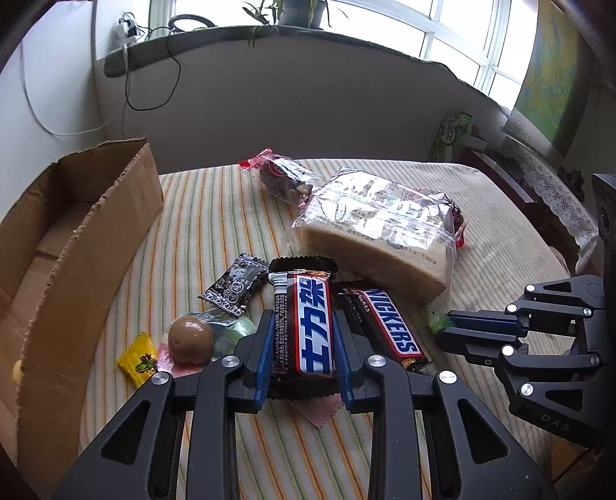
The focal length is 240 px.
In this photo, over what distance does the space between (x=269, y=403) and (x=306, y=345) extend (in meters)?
0.041

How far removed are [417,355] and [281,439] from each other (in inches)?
3.36

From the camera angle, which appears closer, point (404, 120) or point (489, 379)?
point (489, 379)

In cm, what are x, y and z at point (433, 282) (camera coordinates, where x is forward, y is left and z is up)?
(13.3, -8.2, -1.7)

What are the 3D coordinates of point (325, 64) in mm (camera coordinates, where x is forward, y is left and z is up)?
(464, -57, 493)

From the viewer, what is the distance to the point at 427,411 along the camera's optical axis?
0.203 feet

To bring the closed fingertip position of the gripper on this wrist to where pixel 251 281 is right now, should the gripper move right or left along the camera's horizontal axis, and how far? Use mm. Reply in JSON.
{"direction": "left", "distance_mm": 32}

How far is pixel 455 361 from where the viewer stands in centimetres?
12.7

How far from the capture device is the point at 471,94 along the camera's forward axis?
1.892 ft

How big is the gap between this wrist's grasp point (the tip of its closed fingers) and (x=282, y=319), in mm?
21

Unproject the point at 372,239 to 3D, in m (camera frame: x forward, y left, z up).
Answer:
(0.141, -0.042, 0.010)

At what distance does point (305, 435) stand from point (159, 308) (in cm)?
11.6

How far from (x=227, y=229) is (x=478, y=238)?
265 millimetres

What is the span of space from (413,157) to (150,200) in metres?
0.889

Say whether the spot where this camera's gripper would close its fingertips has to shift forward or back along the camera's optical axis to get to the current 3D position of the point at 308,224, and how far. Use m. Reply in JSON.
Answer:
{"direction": "forward", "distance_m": 0.019}

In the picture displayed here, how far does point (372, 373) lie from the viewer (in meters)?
0.073

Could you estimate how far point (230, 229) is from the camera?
18.0 centimetres

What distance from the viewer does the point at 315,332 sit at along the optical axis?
4.19 inches

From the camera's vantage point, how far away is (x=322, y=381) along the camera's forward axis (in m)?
0.097

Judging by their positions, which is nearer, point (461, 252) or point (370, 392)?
point (370, 392)

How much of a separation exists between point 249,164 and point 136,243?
0.118 m

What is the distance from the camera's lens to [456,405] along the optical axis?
51 mm

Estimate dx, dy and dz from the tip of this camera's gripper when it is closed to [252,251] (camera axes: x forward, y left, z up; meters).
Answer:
(0.038, 0.037, 0.037)

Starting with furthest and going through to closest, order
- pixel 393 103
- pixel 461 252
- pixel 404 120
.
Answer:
pixel 404 120, pixel 393 103, pixel 461 252

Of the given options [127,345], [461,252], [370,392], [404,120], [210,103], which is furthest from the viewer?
[404,120]

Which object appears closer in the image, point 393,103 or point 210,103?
point 210,103

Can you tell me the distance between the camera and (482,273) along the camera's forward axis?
0.184 m
